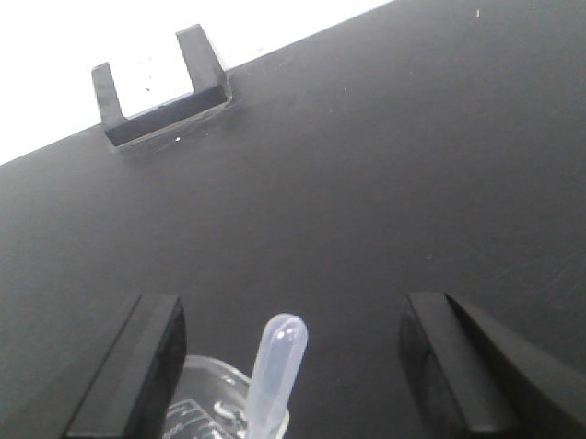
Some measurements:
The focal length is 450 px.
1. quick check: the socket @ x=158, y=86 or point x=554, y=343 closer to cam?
point x=554, y=343
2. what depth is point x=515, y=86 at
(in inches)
14.4 in
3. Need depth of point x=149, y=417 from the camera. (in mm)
85 mm
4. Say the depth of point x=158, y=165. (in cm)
47.5 cm
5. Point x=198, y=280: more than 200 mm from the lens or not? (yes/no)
yes
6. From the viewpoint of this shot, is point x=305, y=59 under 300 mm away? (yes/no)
no
